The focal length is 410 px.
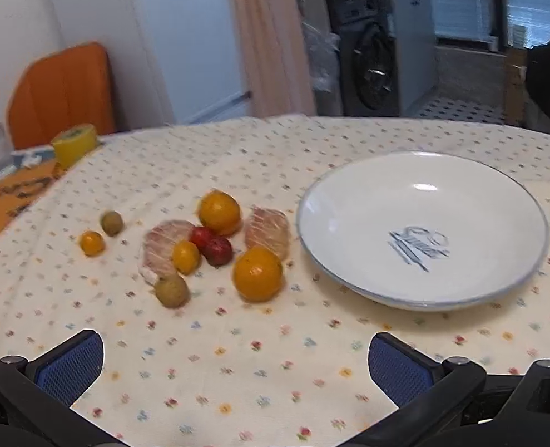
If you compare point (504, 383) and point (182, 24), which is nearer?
point (504, 383)

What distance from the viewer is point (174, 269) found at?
0.352m

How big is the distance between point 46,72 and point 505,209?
1.376 meters

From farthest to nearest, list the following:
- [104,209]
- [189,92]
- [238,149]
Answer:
[189,92] > [238,149] > [104,209]

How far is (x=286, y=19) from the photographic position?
4.164 ft

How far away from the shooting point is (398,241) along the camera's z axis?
0.343 meters

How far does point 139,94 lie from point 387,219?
100.5 centimetres

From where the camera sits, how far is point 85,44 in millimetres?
1142

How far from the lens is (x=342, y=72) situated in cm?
168.9

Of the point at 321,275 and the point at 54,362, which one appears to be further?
the point at 321,275

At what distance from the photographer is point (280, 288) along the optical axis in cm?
32.4

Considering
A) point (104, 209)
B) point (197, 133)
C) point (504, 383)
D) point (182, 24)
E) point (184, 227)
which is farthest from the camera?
point (182, 24)

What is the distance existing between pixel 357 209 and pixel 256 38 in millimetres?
1057

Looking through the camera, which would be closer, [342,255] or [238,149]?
[342,255]

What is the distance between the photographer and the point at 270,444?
216mm

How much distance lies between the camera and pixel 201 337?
0.293 metres

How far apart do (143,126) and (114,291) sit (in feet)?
3.189

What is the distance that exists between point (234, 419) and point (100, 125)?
106.4 cm

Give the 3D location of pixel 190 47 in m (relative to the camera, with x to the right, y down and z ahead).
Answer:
(-0.235, -0.511, 1.111)

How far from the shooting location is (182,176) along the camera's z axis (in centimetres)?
51.8

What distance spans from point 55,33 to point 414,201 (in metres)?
1.419

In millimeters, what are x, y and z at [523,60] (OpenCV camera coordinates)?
(1467, -943, 1975)

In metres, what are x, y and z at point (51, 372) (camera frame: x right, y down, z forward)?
(-0.057, 0.039, 0.091)
